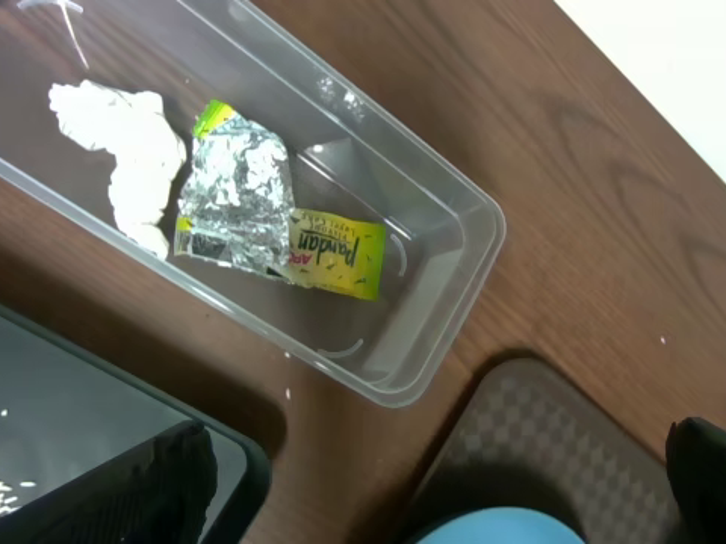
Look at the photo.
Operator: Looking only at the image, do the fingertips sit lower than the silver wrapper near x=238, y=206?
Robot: Yes.
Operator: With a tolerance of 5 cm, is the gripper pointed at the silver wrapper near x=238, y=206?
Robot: No.
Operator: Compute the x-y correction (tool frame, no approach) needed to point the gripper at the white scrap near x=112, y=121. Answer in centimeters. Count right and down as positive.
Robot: (-17.8, -3.0)
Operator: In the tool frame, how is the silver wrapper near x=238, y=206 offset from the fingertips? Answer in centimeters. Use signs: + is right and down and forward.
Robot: (-11.9, 2.1, 21.0)
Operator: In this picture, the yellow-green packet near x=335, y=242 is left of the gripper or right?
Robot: left
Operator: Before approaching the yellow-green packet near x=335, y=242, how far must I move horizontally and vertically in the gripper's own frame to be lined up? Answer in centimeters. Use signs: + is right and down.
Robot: (-6.9, 5.5)
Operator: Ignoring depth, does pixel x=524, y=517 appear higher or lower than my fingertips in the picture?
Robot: Lower.
